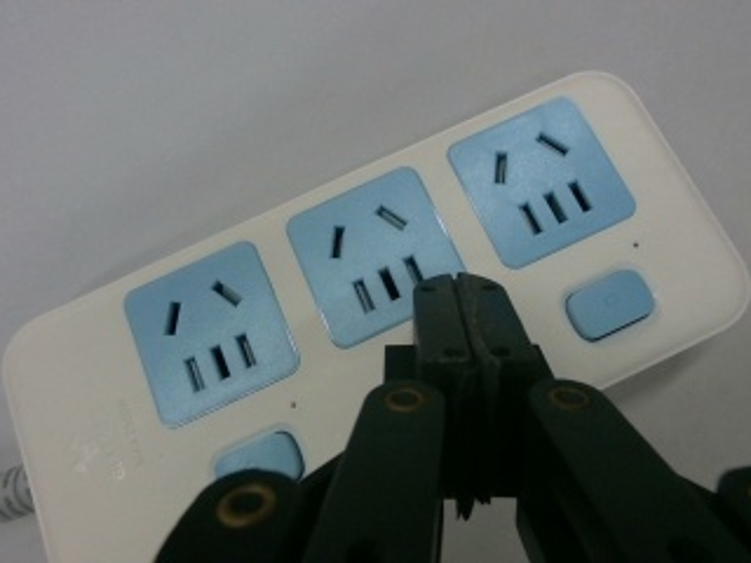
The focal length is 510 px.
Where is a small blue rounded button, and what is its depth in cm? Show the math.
Location: (611, 303)
Endpoints: (570, 321), (647, 286)
Span in pixels = √((647 − 570)² + (321 − 286)²) = 85 px
True span ≈ 1.9 cm
Distance = focal length × true span / span in pixels = 510 × 1.9 / 85 = 11.4 cm
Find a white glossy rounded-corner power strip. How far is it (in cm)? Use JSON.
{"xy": [66, 376], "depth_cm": 11.8}
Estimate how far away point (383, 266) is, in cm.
11.9
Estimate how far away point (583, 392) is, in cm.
7.2
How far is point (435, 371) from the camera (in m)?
0.08
